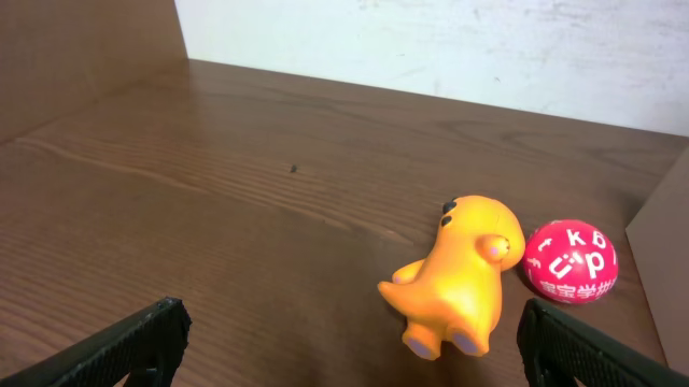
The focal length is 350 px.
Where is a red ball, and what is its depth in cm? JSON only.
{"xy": [571, 257], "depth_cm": 24.5}
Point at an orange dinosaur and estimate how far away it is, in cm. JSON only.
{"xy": [444, 291], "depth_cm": 21.0}
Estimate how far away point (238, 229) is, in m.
0.330
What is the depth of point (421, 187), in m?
0.392
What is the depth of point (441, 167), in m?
0.424
